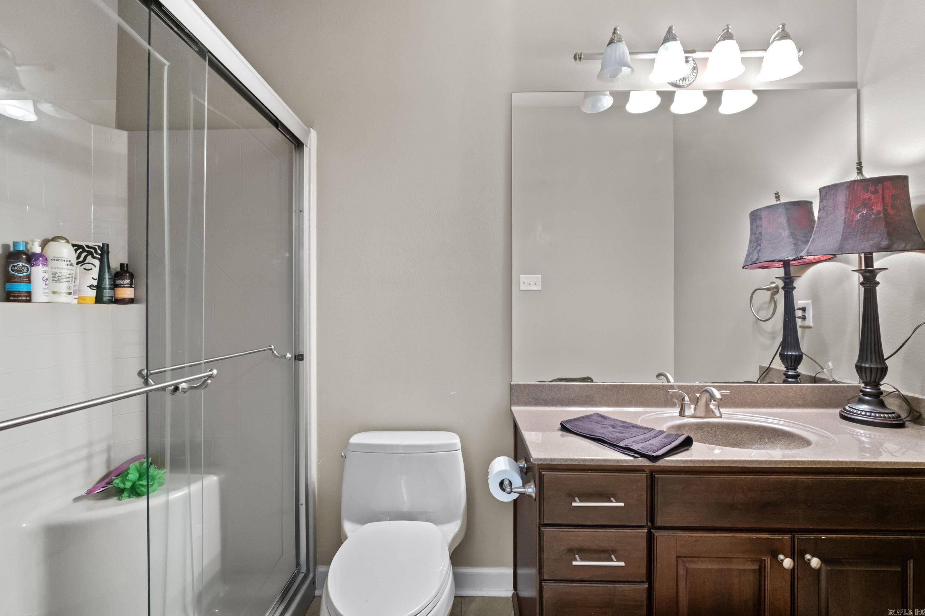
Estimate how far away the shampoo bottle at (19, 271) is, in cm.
119.6
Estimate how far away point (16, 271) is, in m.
1.169
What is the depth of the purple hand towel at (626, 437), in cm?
127.4
